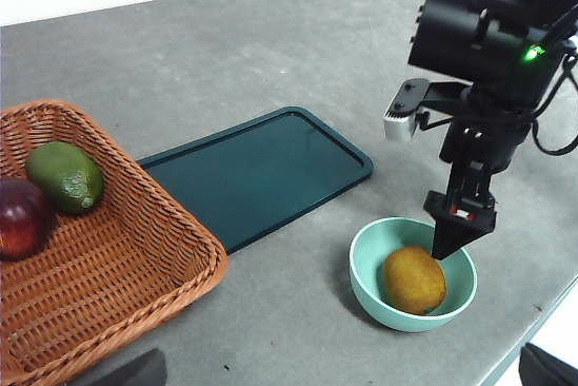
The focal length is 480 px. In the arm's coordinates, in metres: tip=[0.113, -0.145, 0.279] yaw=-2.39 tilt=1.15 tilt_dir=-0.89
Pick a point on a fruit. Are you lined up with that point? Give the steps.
Fruit: pixel (415, 286)
Going straight down, the gripper lands: below the picture
Offset right in the picture ≈ 0.097 m
Offset up in the picture ≈ 0.218 m
Picture right, in the arm's axes = (cos(yaw), sin(yaw)) = (cos(-2.39), sin(-2.39)) = (-0.731, -0.683)
Picture up, in the arm's axes = (-sin(yaw), cos(yaw)) = (0.683, -0.731)
Move = offset right × picture right + offset up × picture up = 0.097 × (-0.731, -0.683) + 0.218 × (0.683, -0.731) = (0.078, -0.226) m
New position = tip + move = (0.113, -0.145) + (0.078, -0.226) = (0.191, -0.371) m
Length of the move = √(0.078² + (-0.226)²) = 0.239 m
Lined up (within 0.02 m)? 0.239 ≥ 0.02, so no
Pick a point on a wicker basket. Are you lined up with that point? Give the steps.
Wicker basket: pixel (118, 267)
Going straight down, the gripper lands: below the picture
Offset right in the picture ≈ -0.173 m
Offset up in the picture ≈ 0.226 m
Picture right, in the arm's axes = (cos(yaw), sin(yaw)) = (cos(-2.39), sin(-2.39)) = (-0.731, -0.683)
Picture up, in the arm's axes = (-sin(yaw), cos(yaw)) = (0.683, -0.731)
Move = offset right × picture right + offset up × picture up = -0.173 × (-0.731, -0.683) + 0.226 × (0.683, -0.731) = (0.281, -0.047) m
New position = tip + move = (0.113, -0.145) + (0.281, -0.047) = (0.394, -0.192) m
Length of the move = √(0.281² + (-0.047)²) = 0.285 m
Lined up (within 0.02 m)? 0.285 ≥ 0.02, so no
